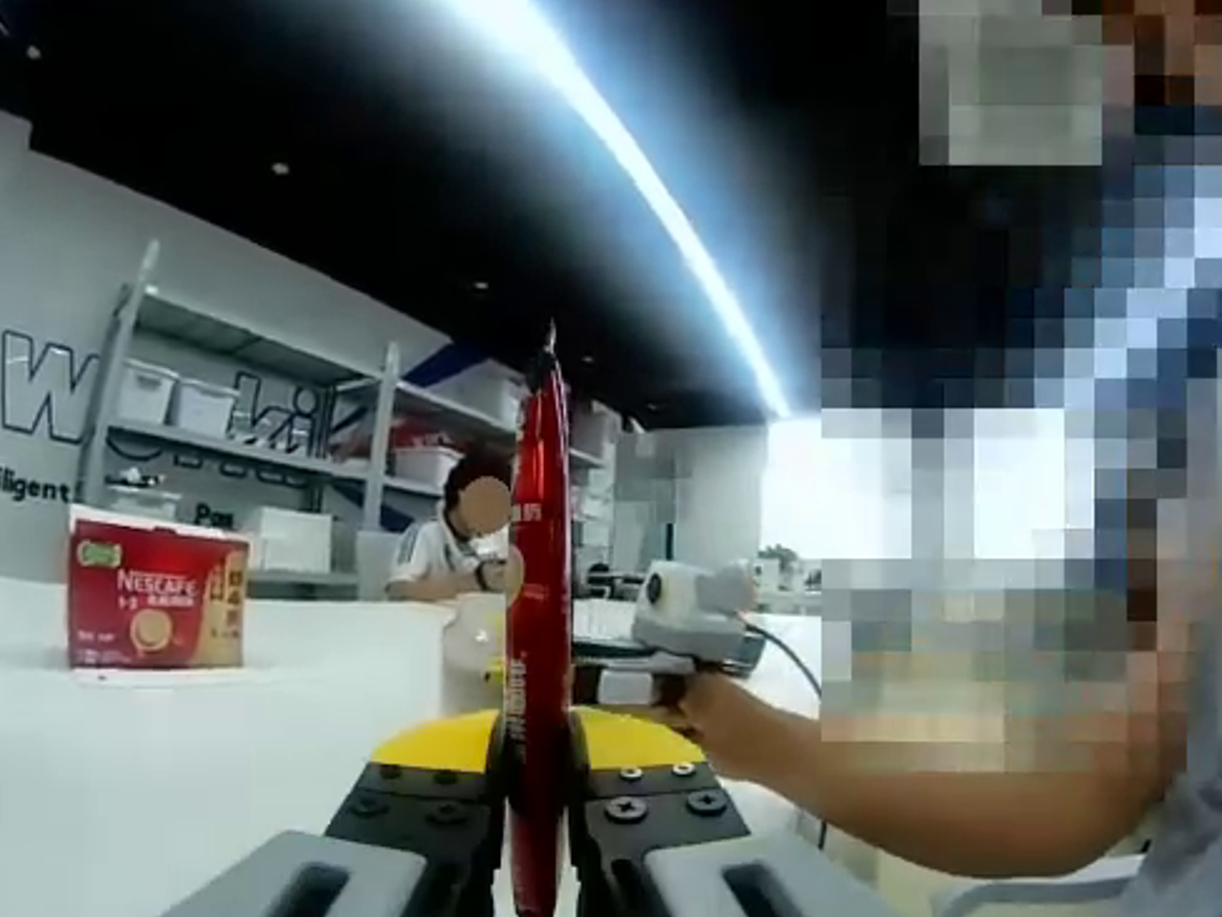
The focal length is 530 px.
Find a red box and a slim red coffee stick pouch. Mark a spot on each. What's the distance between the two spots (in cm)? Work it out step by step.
Red box: pixel (156, 590), depth ≈ 48.2 cm
Slim red coffee stick pouch: pixel (539, 502), depth ≈ 9.8 cm
Difference in the image plane ≈ 48.0 cm
Depth difference = 48.2 − 9.8 = 38.4 cm
Distance = √(difference in the image plane² + depth difference²) = √(48.0² + 38.4²) = 61.5 cm
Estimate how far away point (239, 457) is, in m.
2.368
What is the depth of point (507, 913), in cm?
20.4
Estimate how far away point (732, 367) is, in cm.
470.9
